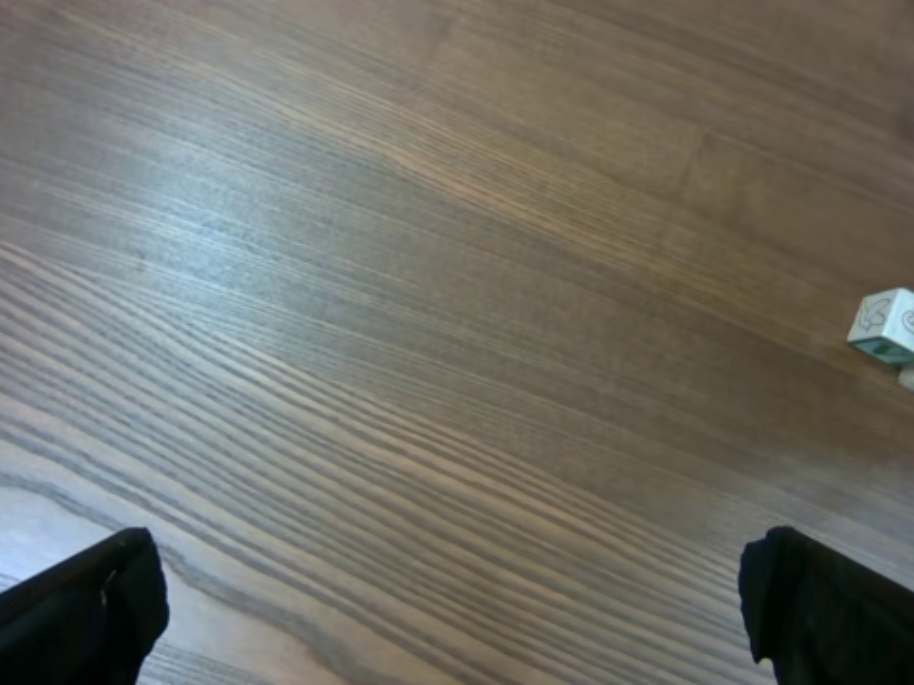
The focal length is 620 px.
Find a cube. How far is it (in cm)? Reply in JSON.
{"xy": [899, 322], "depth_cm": 32.8}
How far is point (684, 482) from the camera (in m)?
0.34
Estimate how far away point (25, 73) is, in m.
0.34
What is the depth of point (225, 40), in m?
0.35
